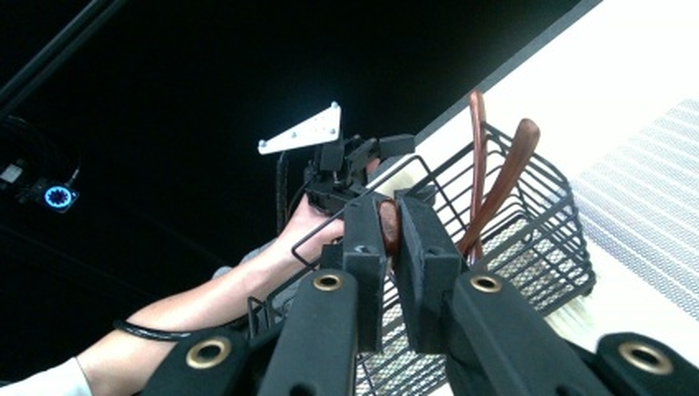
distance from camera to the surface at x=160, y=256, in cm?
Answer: I'd estimate 118.2 cm.
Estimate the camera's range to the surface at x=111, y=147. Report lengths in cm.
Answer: It's 96.1 cm away.
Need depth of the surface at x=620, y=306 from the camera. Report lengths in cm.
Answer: Its depth is about 25.2 cm.
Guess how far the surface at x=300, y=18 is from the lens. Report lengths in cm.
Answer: About 88.4 cm from the camera.
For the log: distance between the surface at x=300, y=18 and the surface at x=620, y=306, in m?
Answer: Straight line: 0.875 m.
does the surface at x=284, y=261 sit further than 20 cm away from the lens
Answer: Yes.
